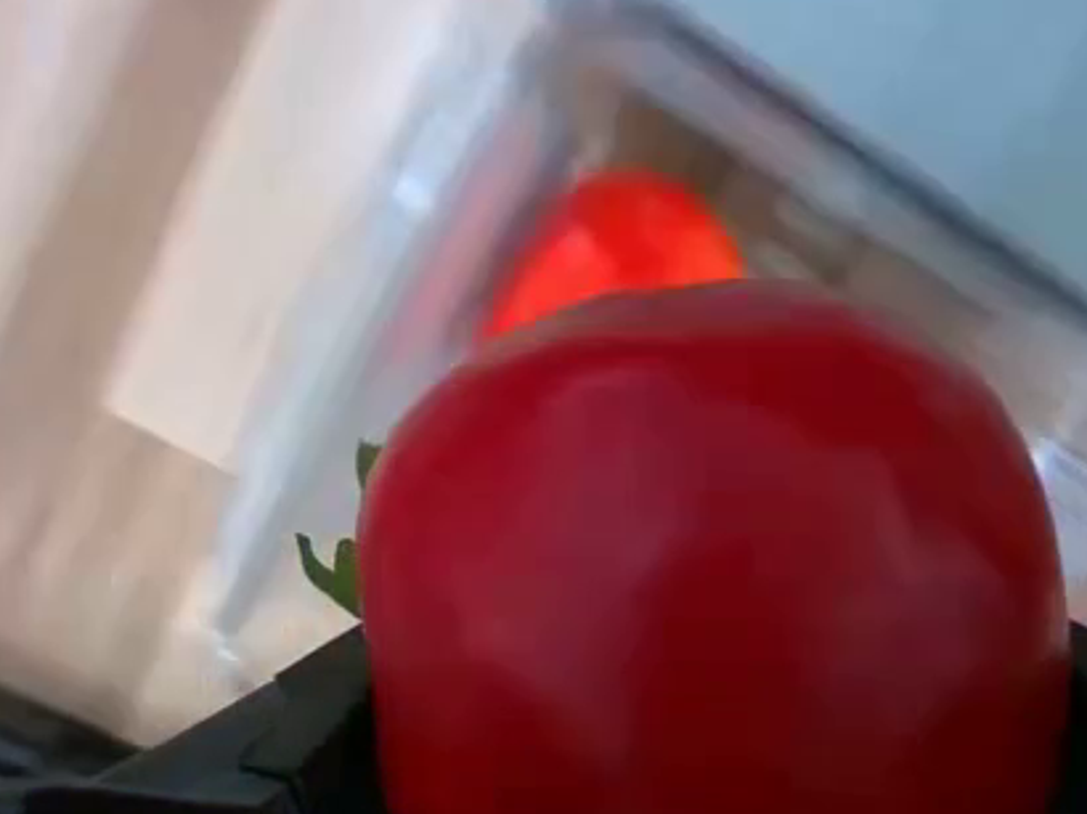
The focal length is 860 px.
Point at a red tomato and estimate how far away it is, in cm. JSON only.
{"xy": [711, 581], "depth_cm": 6.3}
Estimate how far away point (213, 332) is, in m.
0.251
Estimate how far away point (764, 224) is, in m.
0.247
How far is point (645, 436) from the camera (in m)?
0.064
